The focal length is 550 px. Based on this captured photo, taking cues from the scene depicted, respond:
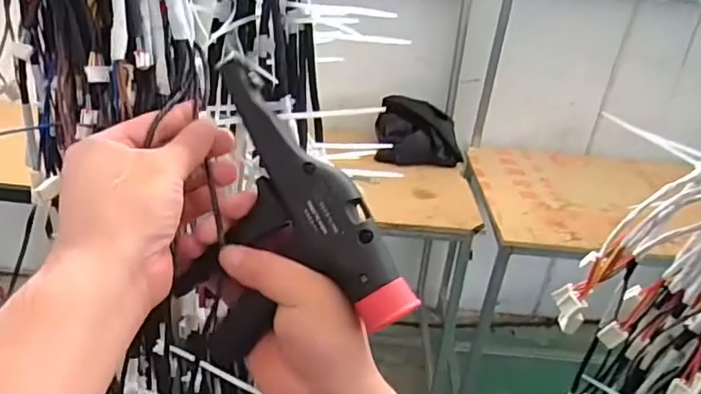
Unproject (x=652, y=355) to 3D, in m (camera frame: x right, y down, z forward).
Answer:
(0.338, 0.179, 0.619)

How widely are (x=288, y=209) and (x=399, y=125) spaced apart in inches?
51.10

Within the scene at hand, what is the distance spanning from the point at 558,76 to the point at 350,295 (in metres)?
1.70

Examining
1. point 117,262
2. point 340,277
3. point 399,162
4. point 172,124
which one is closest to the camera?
point 117,262

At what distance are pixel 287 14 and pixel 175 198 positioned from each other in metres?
0.24

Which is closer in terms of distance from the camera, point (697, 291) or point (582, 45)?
point (697, 291)

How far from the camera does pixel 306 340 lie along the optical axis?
1.056ft

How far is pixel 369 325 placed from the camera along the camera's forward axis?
1.050ft

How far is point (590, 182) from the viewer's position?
1642 mm

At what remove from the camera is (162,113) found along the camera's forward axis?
1.169 ft

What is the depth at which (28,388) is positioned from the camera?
0.23 metres

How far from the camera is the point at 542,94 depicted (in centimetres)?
189.6

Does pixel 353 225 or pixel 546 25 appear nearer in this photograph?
pixel 353 225

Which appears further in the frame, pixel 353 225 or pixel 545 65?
pixel 545 65

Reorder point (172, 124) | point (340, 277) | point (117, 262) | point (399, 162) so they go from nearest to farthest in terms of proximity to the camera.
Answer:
point (117, 262), point (340, 277), point (172, 124), point (399, 162)

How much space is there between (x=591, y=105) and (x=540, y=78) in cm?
22.8

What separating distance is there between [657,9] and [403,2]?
2.233 ft

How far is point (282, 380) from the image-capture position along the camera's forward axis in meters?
0.33

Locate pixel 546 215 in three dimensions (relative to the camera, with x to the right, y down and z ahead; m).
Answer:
(0.491, 0.048, 1.397)

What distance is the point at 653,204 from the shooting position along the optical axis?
569mm

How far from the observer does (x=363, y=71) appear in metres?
1.77

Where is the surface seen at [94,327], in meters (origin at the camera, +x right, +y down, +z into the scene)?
(-0.128, 0.065, 0.266)

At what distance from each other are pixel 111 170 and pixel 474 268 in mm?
1177
